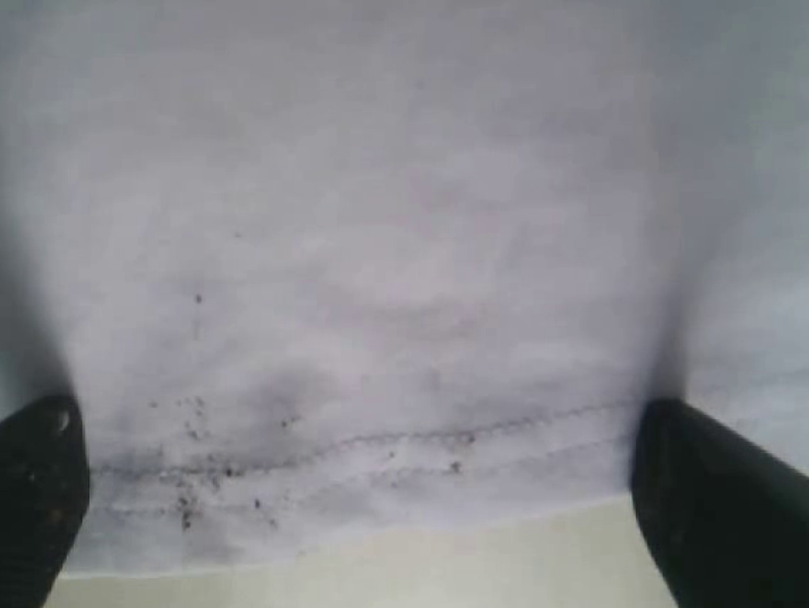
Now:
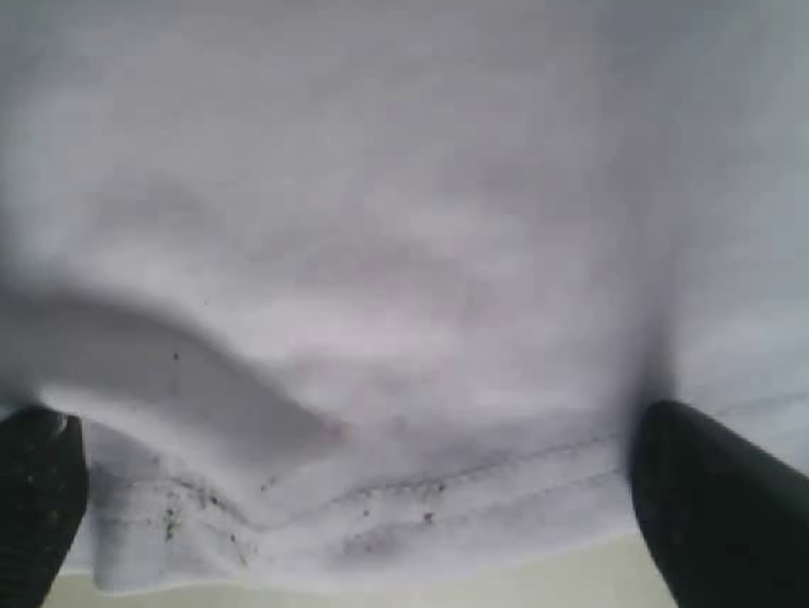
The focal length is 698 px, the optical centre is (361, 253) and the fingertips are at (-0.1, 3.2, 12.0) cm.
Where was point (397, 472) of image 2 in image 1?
[425, 421]
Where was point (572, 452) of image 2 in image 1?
[606, 411]
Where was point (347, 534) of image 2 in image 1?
[372, 472]
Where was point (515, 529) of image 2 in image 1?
[543, 482]
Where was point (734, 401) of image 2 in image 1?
[757, 373]
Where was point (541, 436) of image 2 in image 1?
[575, 395]
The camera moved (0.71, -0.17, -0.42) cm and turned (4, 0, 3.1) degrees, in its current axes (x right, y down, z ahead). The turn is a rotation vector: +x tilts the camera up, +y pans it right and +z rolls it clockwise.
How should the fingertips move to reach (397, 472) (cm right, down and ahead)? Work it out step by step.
Match in image 1: (425, 421)
Lens distortion: small
With the camera's turn undone = (425, 421) rotated by (-4, 0, -3.1) degrees = (437, 470)
Shift in x = 437 - 397 = 40 px
Pixels from centre = 437 - 361 = 76 px
Depth = (focal length * move right - pixels from centre * move ahead) / shift = (698 * 0.71 - 76 * (-0.42)) / 40 = (495.58 - (-31.92)) / 40 = 527.5 / 40 = 13.2 cm
Right of the camera = (x - centre x) * depth / focal length = (397 - 361) * 13.2 / 698 = 0.7 cm
Down from the camera = (y - centre y) * depth / focal length = (472 - 253) * 13.2 / 698 = 4.1 cm
From the fingertips = (right, down, depth) - fingertips = (0.7, 4.1, 13.2) - (-0.1, 3.2, 12.0) = (0.8, 0.9, 1.2) cm
Is that point where the fingertips would close? maybe
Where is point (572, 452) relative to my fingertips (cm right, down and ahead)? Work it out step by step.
Match in image 1: (606, 411)
Lens distortion: small
With the camera's turn undone = (606, 411) rotated by (-4, 0, -3.1) degrees = (620, 449)
Shift in x = 620 - 572 = 48 px
Pixels from centre = 620 - 361 = 259 px
Depth = (focal length * move right - pixels from centre * move ahead) / shift = (698 * 0.71 - 259 * (-0.42)) / 48 = (495.58 - (-108.78)) / 48 = 604.36 / 48 = 12.6 cm
Right of the camera = (x - centre x) * depth / focal length = (572 - 361) * 12.6 / 698 = 3.8 cm
Down from the camera = (y - centre y) * depth / focal length = (452 - 253) * 12.6 / 698 = 3.6 cm
From the fingertips = (right, down, depth) - fingertips = (3.8, 3.6, 12.6) - (-0.1, 3.2, 12.0) = (3.9, 0.4, 0.6) cm
Is that point where the fingertips would close? maybe
